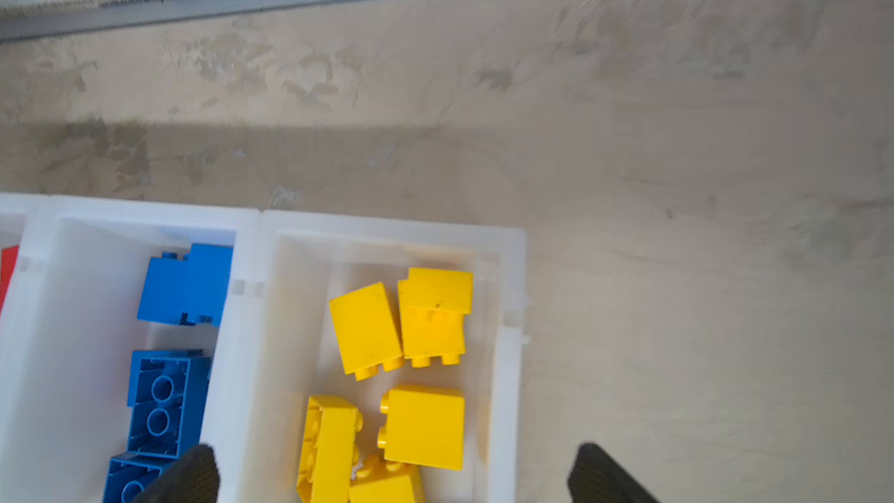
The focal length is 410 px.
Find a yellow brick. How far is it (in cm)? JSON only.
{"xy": [423, 431], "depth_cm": 20.4}
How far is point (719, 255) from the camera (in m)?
0.228
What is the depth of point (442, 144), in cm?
26.9
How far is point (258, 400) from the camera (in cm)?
18.1
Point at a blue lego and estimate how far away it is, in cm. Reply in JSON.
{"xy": [135, 470], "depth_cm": 22.4}
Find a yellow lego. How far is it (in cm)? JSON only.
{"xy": [387, 496], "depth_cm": 20.0}
